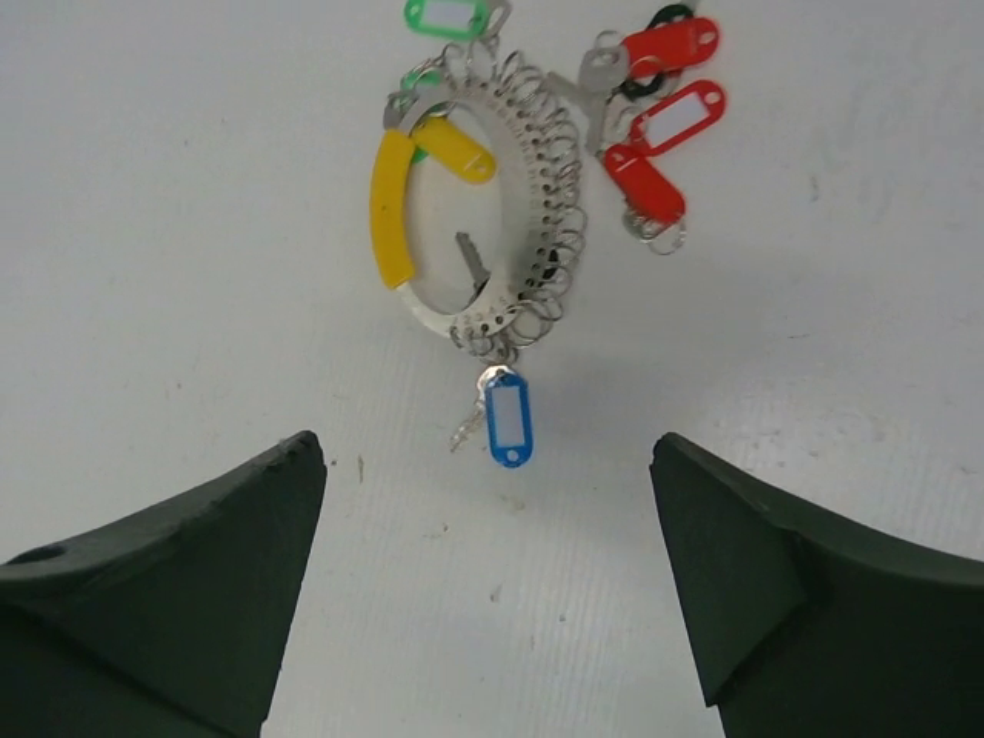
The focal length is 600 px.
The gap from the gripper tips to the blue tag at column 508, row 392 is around 16 centimeters.
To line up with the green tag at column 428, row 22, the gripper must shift left.
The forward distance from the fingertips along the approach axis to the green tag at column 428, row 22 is 27 centimeters.
